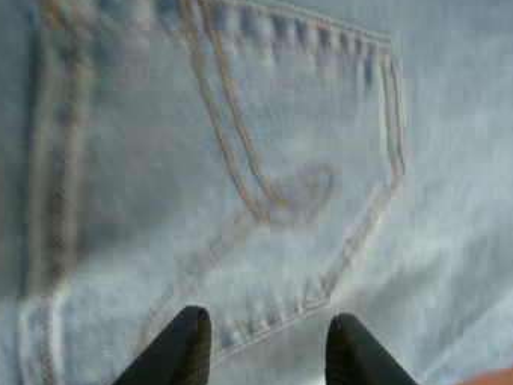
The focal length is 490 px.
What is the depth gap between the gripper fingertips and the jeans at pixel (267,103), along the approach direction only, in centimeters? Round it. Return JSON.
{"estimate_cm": 8}
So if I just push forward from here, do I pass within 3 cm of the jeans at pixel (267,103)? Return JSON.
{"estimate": true}
